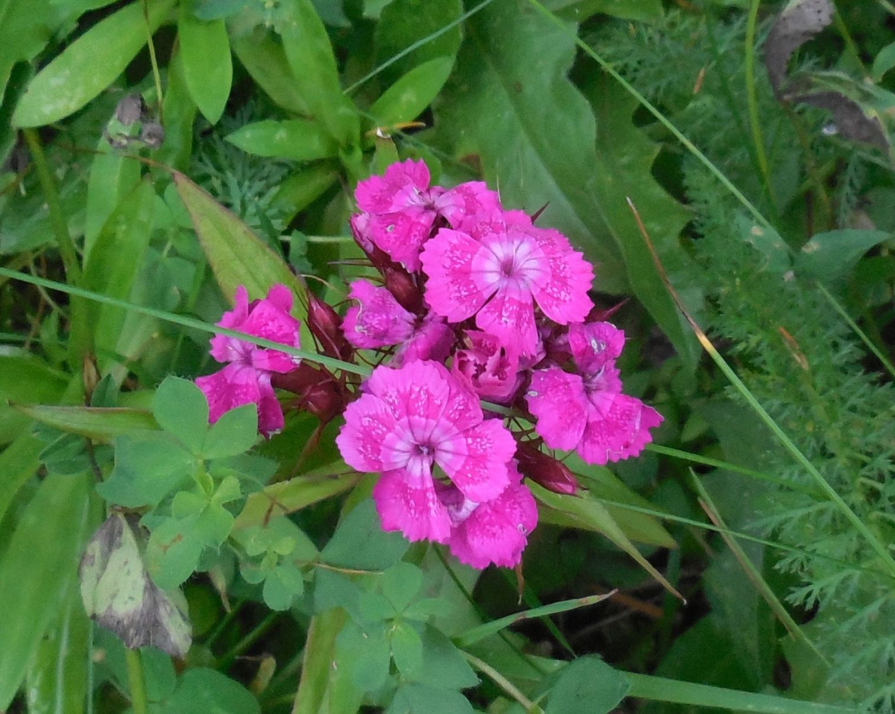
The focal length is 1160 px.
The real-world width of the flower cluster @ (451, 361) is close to 5cm.
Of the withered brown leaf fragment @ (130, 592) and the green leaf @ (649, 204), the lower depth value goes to the withered brown leaf fragment.
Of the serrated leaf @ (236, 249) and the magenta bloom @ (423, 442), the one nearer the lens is the magenta bloom.
